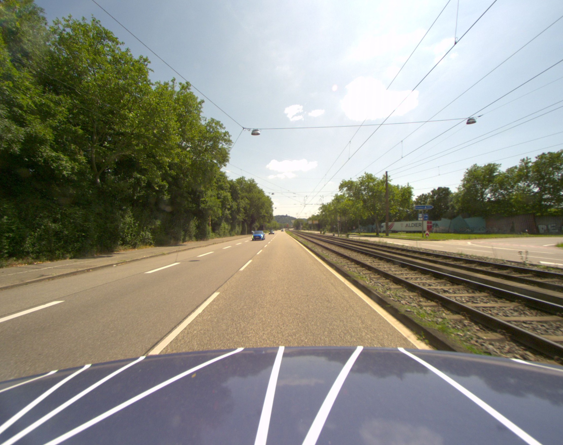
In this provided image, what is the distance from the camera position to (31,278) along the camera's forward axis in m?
8.80

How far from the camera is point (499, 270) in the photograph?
8.06 meters

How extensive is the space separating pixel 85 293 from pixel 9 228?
7.77 meters

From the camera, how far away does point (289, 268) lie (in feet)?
31.8

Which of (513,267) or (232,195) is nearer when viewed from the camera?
(513,267)

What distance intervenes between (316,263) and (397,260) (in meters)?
3.70

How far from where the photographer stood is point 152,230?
21870 millimetres

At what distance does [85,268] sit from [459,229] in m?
79.3

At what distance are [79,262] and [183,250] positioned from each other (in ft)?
25.0

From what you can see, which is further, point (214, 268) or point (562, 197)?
point (562, 197)

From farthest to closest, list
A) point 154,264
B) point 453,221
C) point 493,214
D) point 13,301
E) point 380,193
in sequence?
point 453,221 > point 493,214 > point 380,193 > point 154,264 > point 13,301

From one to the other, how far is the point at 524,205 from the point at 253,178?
67021mm

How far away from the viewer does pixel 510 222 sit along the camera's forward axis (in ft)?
178

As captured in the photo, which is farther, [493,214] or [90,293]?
[493,214]

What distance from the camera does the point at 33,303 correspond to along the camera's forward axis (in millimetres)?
5993

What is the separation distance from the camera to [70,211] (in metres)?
13.5

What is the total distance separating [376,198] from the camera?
4892cm

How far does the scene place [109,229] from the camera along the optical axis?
16170 millimetres

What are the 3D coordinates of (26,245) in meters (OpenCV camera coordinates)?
(-12.12, 1.10, 11.04)

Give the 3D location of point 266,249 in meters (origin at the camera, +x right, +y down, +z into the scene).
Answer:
(-1.19, 2.23, 18.80)

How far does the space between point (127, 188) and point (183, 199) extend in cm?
931

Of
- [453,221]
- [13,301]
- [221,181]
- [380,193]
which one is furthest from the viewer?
[453,221]

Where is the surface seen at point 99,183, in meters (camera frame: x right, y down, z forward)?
(-13.30, -2.81, 17.09)
